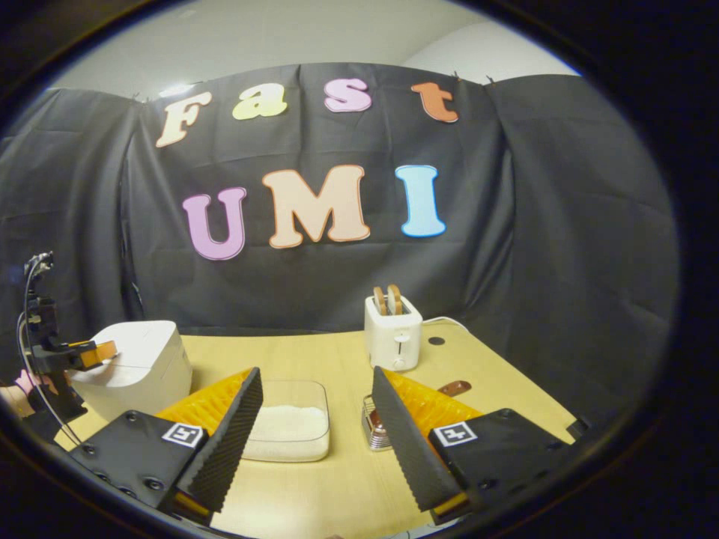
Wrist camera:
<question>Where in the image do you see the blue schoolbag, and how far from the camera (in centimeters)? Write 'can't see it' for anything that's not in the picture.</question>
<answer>can't see it</answer>
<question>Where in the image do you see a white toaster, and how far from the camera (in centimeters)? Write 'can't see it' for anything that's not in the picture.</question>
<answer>(393, 333), 52.4 cm</answer>
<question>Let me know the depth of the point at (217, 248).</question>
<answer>Around 77.1 cm.</answer>
